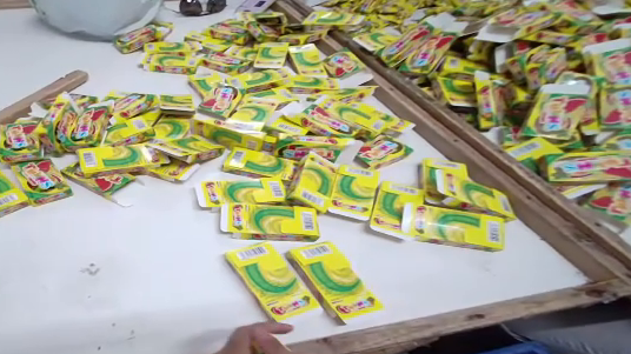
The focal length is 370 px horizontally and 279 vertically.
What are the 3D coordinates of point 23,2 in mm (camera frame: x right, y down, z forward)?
(-708, -588, 829)

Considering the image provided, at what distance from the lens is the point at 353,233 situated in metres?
0.510

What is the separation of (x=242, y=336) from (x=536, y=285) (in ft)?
1.347

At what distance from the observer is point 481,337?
968mm

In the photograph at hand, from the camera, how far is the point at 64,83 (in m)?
0.599

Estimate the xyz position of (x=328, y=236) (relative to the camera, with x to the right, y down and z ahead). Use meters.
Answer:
(0.014, 0.100, 0.490)

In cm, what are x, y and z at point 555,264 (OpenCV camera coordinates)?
(28.3, 15.3, 58.0)

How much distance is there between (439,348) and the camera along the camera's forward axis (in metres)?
0.948

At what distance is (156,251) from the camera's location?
1.285 ft

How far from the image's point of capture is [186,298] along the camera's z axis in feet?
1.167

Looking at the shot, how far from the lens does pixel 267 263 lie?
1.349 feet

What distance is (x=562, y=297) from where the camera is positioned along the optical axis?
1.636 ft

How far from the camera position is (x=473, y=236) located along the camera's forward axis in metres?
0.551
